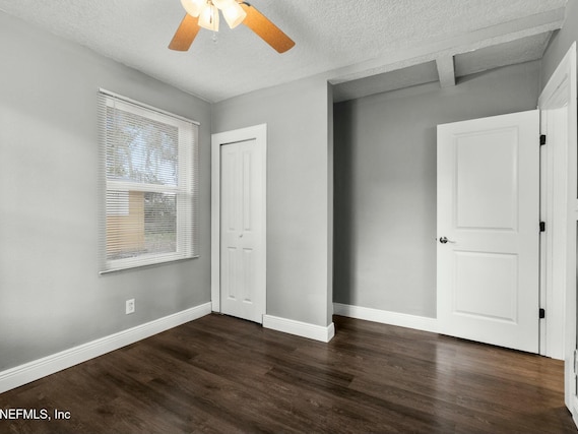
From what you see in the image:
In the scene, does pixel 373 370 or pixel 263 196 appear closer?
pixel 373 370

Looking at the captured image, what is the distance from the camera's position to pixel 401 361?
2343mm

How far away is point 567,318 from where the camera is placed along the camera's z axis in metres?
1.76

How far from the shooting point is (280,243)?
3.00 meters

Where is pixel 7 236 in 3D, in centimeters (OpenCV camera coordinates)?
(-189, 13, 190)

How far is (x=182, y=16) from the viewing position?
76.9 inches

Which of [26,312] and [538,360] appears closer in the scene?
[26,312]

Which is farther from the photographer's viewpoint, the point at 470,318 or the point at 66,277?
the point at 470,318

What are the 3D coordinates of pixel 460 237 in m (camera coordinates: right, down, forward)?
(1.59, 0.19, 2.72)

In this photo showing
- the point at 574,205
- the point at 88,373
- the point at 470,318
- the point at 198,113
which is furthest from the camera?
the point at 198,113

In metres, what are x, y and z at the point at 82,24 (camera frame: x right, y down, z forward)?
(-1.47, -1.37, 2.03)

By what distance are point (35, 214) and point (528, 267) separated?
3.87m

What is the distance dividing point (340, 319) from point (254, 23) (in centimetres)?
292

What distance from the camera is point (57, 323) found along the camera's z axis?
214 cm

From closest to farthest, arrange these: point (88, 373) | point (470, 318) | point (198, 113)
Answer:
point (88, 373)
point (470, 318)
point (198, 113)

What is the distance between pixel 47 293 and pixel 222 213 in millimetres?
1774

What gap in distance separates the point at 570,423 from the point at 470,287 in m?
1.15

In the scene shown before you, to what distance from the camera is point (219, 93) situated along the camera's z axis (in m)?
3.21

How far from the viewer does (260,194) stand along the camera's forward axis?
3123 millimetres

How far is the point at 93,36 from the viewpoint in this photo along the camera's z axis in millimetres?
2154

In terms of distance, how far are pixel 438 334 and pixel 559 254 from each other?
1.21 metres

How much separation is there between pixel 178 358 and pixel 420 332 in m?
2.29

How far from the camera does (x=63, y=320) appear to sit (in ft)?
7.14
